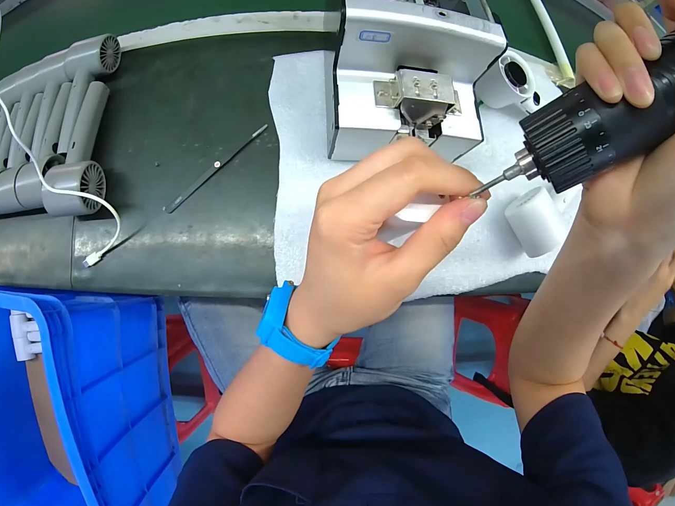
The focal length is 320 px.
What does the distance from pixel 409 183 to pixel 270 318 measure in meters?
0.11

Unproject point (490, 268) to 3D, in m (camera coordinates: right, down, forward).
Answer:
(0.165, 0.016, 0.318)

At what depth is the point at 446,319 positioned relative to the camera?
49.9 cm

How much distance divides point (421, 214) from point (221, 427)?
10.39 inches

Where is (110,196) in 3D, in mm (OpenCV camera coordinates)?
(-246, -65, 283)

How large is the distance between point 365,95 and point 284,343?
19.2 cm

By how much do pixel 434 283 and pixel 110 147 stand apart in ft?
1.26

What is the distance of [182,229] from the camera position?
29.0 cm

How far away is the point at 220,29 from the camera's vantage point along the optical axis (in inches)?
11.82

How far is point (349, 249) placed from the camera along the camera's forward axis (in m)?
0.14

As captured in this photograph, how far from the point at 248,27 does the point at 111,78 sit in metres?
0.18

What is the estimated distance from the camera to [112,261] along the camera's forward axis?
0.28 m

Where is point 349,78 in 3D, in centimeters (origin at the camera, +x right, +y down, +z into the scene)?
(1.1, -13.9, 22.9)

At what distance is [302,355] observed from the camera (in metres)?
0.19

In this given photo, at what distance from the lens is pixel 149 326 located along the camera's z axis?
1.626ft

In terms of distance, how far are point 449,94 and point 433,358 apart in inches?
15.35

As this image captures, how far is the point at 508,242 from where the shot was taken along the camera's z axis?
0.32m

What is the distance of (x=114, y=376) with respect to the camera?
360 mm
